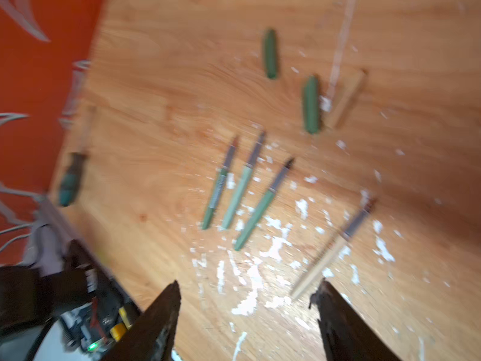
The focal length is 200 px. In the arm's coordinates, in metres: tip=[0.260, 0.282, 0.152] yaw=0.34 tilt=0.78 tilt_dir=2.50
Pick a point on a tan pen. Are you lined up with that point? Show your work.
Tan pen: at (332, 249)
Spot straight below the gripper: (312, 250)
Gap right in the picture ~ 0.020 m
Gap up in the picture ~ 0.002 m
Picture right, in the arm's axes = (cos(yaw), sin(yaw)) = (cos(0.34), sin(0.34)) = (0.943, 0.333)
Picture up, in the arm's axes = (-sin(yaw), cos(yaw)) = (-0.333, 0.943)
Move = gap right * picture right + gap up * picture up = 0.020 * (0.943, 0.333) + 0.002 * (-0.333, 0.943) = (0.018, 0.009) m
New position = tip + move = (0.260, 0.282) + (0.018, 0.009) = (0.278, 0.291) m
Distance to move = sqrt(0.018**2 + 0.009**2) = 0.02012 m
Lined up (within 0.02 m)? 0.02012 >= 0.02, so no
